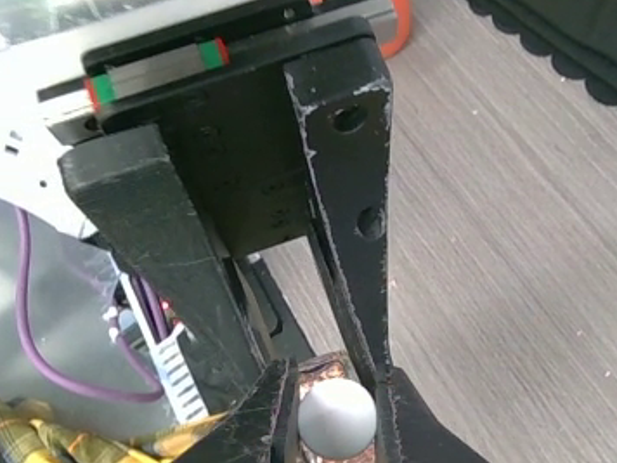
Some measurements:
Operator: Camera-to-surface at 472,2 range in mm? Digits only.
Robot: 602
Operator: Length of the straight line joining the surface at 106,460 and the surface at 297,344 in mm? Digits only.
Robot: 166
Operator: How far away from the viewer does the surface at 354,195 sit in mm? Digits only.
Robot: 163
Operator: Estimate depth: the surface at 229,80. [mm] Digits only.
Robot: 144
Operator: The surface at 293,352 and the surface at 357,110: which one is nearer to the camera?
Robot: surface at 357,110
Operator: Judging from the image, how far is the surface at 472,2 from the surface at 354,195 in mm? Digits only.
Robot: 497
